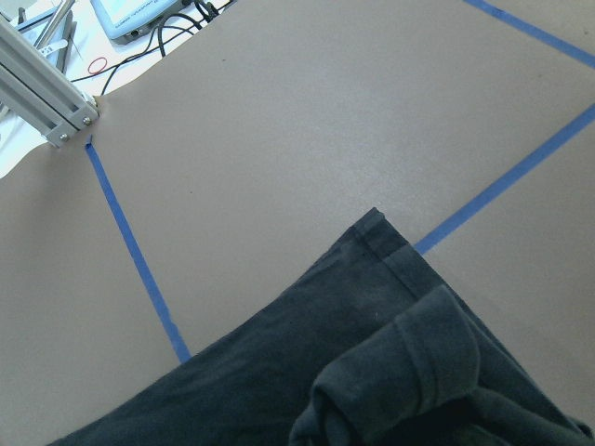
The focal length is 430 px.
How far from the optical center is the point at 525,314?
27.1cm

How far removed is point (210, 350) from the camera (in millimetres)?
317

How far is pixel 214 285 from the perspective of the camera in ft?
1.168

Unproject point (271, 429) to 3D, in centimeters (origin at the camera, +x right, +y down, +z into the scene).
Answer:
(-1.7, 13.4, 27.7)

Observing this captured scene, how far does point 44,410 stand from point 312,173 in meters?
0.300

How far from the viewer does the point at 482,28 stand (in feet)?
1.278

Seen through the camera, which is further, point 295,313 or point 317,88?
point 317,88

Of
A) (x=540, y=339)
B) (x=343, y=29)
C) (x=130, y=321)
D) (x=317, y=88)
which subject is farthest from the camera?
(x=343, y=29)

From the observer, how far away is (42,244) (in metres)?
0.450

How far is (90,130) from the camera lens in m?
0.507

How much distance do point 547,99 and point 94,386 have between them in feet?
1.403

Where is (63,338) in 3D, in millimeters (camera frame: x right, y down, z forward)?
(-210, 105, 383)

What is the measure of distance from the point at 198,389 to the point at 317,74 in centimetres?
30.9

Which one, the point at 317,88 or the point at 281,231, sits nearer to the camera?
the point at 281,231

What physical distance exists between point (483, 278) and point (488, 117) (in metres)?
0.137

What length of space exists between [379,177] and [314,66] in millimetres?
158

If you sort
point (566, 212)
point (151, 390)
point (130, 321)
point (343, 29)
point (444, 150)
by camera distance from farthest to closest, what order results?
1. point (343, 29)
2. point (130, 321)
3. point (444, 150)
4. point (151, 390)
5. point (566, 212)

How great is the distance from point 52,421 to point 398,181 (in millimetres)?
341

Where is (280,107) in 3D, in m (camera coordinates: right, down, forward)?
(-0.018, -0.114, 0.429)

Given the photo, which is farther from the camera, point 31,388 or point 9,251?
point 9,251

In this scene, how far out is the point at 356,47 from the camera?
1.414 ft

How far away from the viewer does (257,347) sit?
303 millimetres

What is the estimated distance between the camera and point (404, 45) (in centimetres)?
41.1
